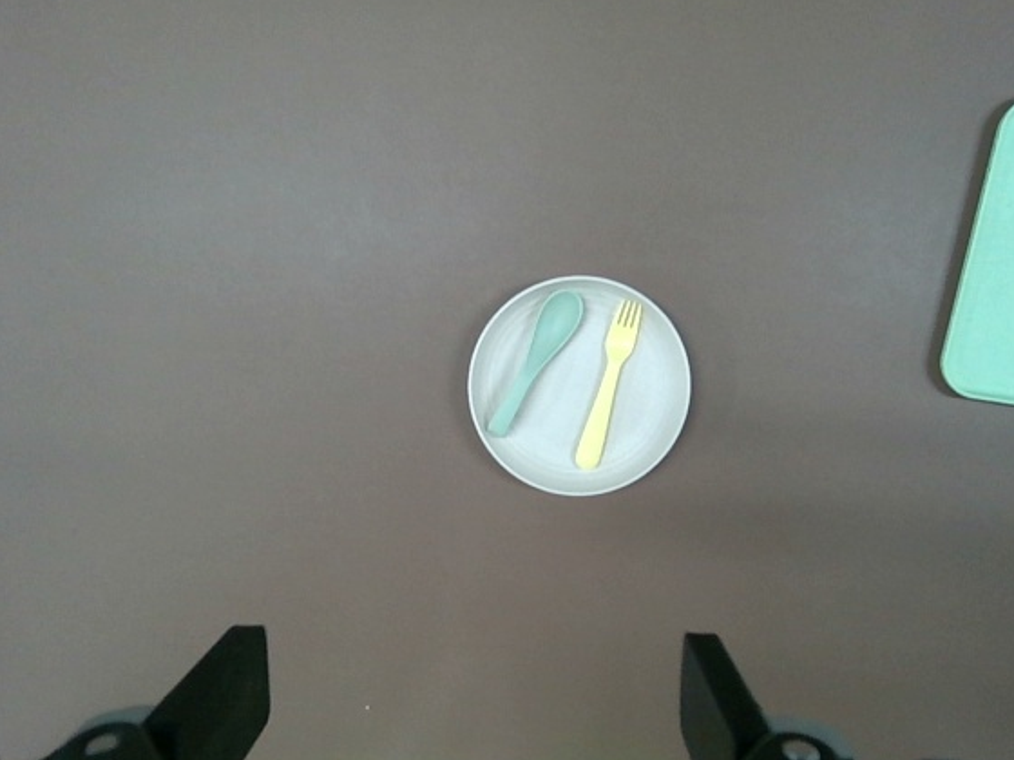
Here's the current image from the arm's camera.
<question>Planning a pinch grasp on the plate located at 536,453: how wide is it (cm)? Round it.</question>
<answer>~20 cm</answer>
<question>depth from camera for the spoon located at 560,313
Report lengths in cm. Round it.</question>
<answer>~63 cm</answer>
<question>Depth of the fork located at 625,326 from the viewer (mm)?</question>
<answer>~633 mm</answer>
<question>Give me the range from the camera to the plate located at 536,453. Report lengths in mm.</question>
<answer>~659 mm</answer>
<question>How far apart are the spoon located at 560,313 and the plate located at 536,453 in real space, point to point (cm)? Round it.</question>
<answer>~13 cm</answer>
